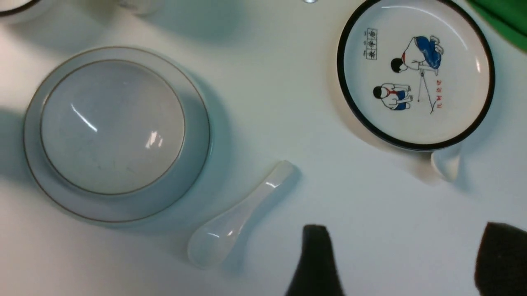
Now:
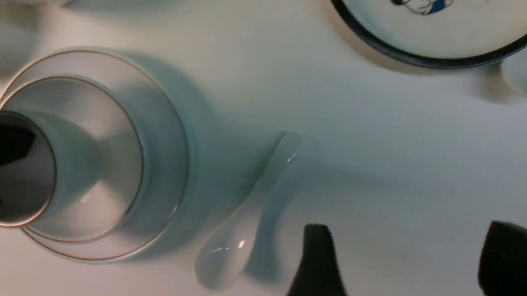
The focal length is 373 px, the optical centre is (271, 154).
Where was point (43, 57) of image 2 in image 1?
[107, 47]
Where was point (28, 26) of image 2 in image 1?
[102, 19]
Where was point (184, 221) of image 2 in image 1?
[182, 209]
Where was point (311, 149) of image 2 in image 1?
[299, 178]
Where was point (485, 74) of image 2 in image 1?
[419, 160]
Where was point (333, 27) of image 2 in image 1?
[332, 99]
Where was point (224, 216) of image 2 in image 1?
[217, 213]
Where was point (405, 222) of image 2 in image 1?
[353, 248]
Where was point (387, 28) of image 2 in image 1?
[367, 111]
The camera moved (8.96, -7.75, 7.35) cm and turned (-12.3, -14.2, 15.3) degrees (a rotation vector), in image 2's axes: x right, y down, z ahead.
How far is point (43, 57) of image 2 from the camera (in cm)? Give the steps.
Match in image 1: (107, 47)
Lens distortion: small
Corrected for the turn = (107, 47) rotated by (12.3, 14.2, -15.3) degrees = (168, 4)
Disparity in x = 168 - 43 = 125 px
Pixels from centre = 168 - 271 = -103 px
Depth = (focal length · move right - pixels from centre · move ahead) / disparity = (373 · 8.96 - (-103) · 7.35) / 125 = (3342.08 - (-757.05)) / 125 = 4099.13 / 125 = 32.8 cm
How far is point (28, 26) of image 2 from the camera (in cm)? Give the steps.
Match in image 1: (102, 19)
Lens distortion: small
Corrected for the turn = (102, 19) rotated by (12.3, 14.2, -15.3) degrees = (154, -23)
Disparity in x = 154 - 28 = 126 px
Pixels from centre = 154 - 271 = -117 px
Depth = (focal length · move right - pixels from centre · move ahead) / disparity = (373 · 8.96 - (-117) · 7.35) / 126 = (3342.08 - (-859.95)) / 126 = 4202.03 / 126 = 33.3 cm
